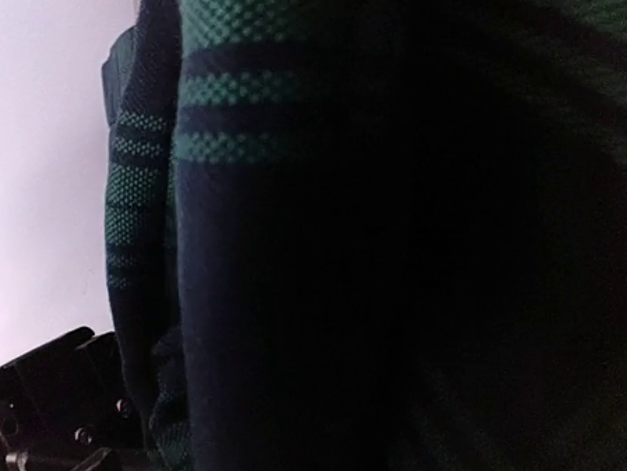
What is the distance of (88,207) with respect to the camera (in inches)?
26.58

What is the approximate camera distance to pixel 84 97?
637 millimetres

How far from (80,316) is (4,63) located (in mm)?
411

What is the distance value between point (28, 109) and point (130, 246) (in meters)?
0.67

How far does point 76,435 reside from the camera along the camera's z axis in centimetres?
13.9

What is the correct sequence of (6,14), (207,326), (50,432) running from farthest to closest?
1. (6,14)
2. (50,432)
3. (207,326)

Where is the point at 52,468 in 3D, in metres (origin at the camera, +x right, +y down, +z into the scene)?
(-0.081, 0.071, 0.120)

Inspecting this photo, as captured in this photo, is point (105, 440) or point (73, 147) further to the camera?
point (73, 147)

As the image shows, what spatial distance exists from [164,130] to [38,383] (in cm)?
12.0

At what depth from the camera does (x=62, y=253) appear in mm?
671

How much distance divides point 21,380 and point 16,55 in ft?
2.08

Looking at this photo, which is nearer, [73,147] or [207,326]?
[207,326]

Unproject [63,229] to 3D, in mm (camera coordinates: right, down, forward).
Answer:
(-382, -9, 665)

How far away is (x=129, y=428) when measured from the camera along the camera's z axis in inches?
6.05

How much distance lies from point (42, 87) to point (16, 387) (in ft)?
2.02

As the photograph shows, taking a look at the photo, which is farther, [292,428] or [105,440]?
[105,440]

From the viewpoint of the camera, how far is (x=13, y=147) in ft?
1.99

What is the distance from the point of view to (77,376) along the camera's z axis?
162 mm

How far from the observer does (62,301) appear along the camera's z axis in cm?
68.7

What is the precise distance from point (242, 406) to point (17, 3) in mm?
756

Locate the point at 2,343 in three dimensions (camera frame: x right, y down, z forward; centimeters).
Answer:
(-50.6, 17.3, 65.1)

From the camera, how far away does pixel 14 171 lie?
2.013ft

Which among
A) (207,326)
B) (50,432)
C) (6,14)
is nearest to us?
(207,326)
